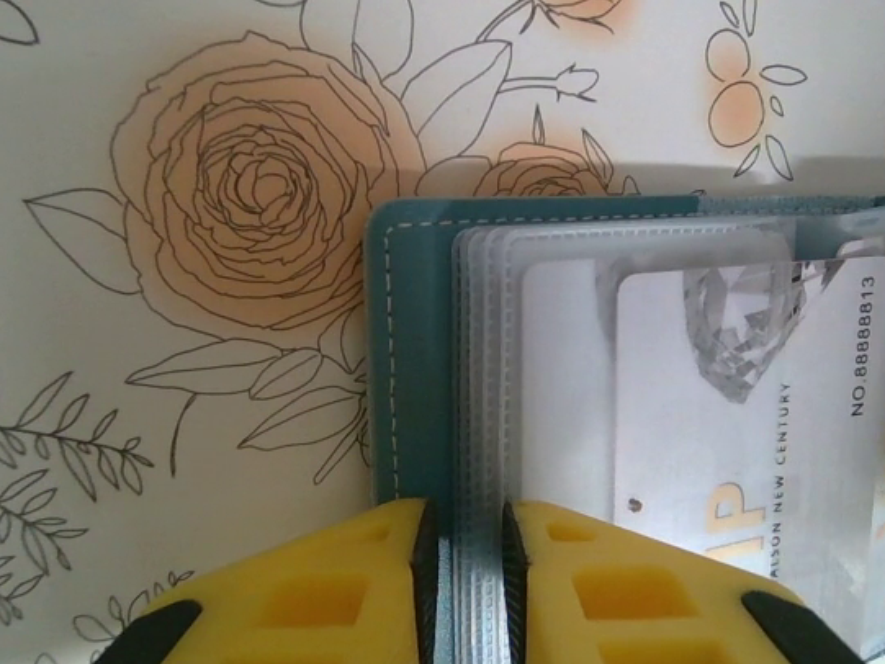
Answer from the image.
1. If I push the pale VIP credit card at (746, 408) from its left side, will it move away from the centre or toward the centre of the photo? Format: JSON
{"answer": "away from the centre"}
2. Would a gripper entering from the right border of the photo reach the pale VIP credit card at (746, 408) sooner than one entering from the left border? Format: JSON
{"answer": "yes"}
